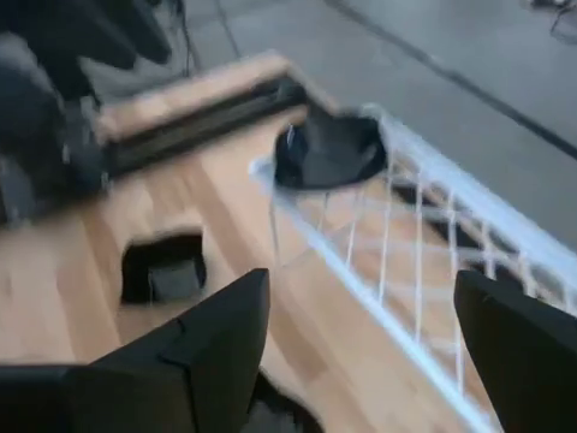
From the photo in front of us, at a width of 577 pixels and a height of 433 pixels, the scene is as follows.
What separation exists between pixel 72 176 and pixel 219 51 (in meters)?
2.07

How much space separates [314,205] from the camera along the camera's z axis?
49.4cm

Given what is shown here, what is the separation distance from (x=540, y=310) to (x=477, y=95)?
215.7cm

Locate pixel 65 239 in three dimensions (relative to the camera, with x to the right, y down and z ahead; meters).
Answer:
(-0.268, 0.028, 0.496)

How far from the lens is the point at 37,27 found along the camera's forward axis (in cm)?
20.6

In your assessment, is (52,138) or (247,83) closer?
(52,138)

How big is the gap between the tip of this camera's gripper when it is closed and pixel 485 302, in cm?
3.3

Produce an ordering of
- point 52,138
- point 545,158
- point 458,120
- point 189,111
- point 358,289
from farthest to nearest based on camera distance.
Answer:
point 458,120
point 545,158
point 189,111
point 52,138
point 358,289

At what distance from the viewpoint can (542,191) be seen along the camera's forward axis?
59.14 inches

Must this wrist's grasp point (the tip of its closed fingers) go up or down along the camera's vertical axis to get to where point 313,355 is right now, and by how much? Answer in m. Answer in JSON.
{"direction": "down", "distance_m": 0.115}

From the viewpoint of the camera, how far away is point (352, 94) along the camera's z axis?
199.8 cm

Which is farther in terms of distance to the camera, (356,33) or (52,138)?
(356,33)

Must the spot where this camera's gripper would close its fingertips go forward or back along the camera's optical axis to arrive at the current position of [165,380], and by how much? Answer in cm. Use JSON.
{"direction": "back", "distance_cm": 5.3}

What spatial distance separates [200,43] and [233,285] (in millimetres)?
2610

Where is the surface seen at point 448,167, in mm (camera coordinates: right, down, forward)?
(132, -40, 309)

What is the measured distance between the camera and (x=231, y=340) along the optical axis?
0.08 metres

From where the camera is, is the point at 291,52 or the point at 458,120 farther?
the point at 291,52

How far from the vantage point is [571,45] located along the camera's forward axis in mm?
2144

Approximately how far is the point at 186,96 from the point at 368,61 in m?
1.78

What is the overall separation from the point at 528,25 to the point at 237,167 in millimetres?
2629

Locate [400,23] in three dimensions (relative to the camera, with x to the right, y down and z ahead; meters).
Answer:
(0.720, -1.235, 2.434)

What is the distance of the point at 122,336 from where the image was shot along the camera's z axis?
16.08 inches

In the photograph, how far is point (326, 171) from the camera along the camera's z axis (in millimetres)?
292

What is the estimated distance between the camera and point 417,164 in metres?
0.32

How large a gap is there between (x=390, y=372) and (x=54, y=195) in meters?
0.45

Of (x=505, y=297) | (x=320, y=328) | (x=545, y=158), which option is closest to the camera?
(x=505, y=297)

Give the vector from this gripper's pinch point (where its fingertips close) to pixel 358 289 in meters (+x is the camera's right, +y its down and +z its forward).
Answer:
(0.025, 0.028, 0.143)
